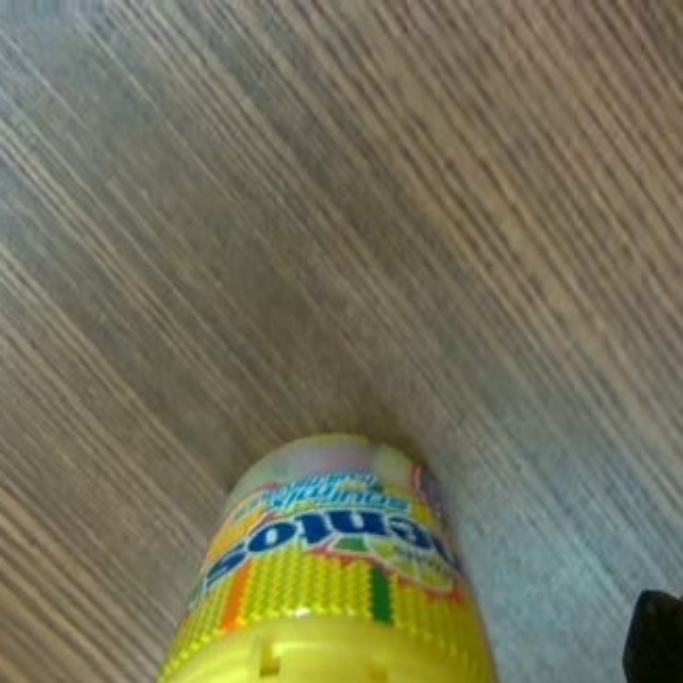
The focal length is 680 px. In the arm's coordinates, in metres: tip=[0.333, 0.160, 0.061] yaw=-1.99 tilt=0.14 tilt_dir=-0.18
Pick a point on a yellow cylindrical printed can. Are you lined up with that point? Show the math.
Yellow cylindrical printed can: pixel (333, 658)
Going straight down, the gripper lands at: (299, 614)
Gap right in the picture ≈ 0.004 m
Gap up in the picture ≈ -0.002 m
Picture right, in the arm's axes = (cos(yaw), sin(yaw)) = (cos(-1.99), sin(-1.99)) = (-0.407, -0.913)
Picture up, in the arm's axes = (-sin(yaw), cos(yaw)) = (0.913, -0.407)
Move = gap right × picture right + gap up × picture up = 0.004 × (-0.407, -0.913) + (-0.002) × (0.913, -0.407) = (-0.003, -0.003) m
New position = tip + move = (0.333, 0.160) + (-0.003, -0.003) = (0.330, 0.157) m
Length of the move = √((-0.003)² + (-0.003)²) = 0.004 m
Lined up (within 0.02 m)? 0.004 < 0.02, so yes
